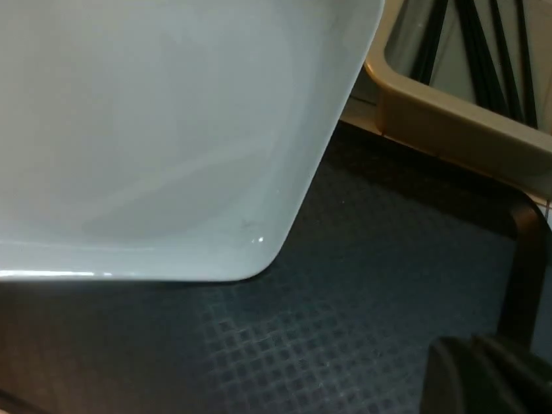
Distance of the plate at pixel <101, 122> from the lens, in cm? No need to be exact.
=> 28 cm
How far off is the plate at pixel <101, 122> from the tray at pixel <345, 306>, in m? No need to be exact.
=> 0.23 m
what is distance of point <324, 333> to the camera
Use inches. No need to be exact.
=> 16 in
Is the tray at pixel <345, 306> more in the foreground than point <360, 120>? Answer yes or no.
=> yes
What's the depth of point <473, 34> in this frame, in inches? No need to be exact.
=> 23 in
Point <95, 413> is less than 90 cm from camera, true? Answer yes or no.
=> yes
